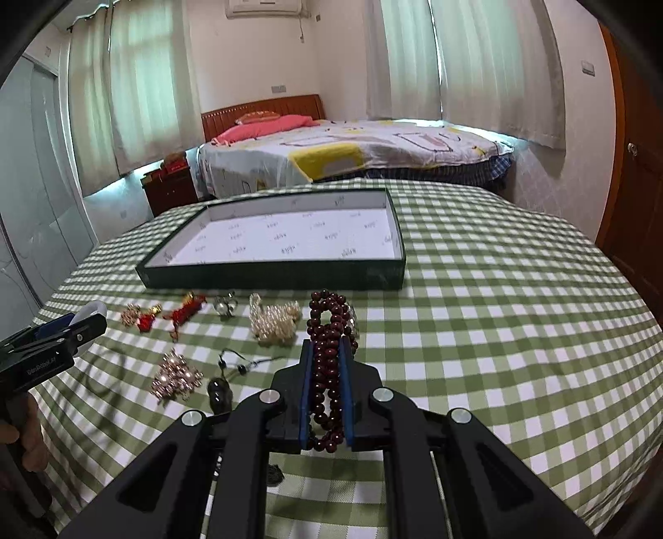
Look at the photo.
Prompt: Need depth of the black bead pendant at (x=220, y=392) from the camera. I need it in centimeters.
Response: Somewhere near 15.2 centimeters.

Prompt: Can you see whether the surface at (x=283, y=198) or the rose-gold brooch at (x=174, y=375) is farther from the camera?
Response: The surface at (x=283, y=198) is deeper.

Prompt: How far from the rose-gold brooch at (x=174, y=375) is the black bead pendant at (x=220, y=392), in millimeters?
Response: Looks like 49 millimeters.

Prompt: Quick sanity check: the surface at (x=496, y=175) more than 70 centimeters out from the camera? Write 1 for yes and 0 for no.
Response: 1

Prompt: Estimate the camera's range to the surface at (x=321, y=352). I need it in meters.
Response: Depth: 0.110 meters.

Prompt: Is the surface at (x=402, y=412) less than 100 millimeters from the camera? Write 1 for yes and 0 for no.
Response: 1

